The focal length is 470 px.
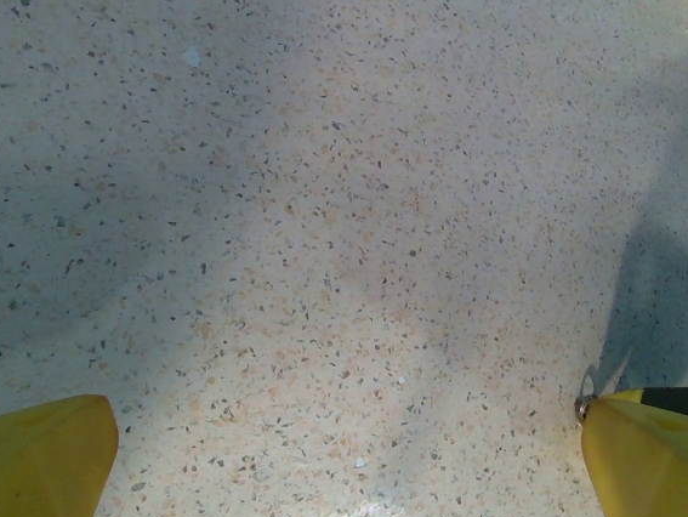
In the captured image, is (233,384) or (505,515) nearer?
(233,384)

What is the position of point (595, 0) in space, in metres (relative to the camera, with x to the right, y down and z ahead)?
(0.199, -0.204, 0.367)

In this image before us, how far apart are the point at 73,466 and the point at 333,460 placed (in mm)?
137

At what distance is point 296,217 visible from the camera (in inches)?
8.47

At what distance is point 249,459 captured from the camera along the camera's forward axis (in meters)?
0.187

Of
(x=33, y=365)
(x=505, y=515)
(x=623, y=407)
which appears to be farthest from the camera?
(x=505, y=515)

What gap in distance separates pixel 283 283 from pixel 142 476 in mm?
90

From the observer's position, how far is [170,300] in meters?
0.184

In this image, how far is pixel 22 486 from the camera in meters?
0.069

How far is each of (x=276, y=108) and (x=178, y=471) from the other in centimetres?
15.9

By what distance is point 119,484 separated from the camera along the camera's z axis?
0.165 metres

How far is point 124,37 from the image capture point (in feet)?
0.638

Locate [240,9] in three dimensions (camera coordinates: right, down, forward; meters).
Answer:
(-0.049, -0.119, 0.222)

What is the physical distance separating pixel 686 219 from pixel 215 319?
368 millimetres

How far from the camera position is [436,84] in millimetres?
271

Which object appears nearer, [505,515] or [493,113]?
[505,515]

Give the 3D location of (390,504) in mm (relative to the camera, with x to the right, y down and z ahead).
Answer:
(20, 109, 210)

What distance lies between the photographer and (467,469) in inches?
9.13

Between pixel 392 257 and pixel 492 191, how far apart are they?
84 millimetres

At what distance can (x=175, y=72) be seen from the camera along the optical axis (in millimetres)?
202

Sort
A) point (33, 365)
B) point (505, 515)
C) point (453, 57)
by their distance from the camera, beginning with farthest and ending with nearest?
point (453, 57) → point (505, 515) → point (33, 365)

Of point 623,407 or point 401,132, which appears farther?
point 401,132

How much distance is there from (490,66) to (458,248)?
127mm
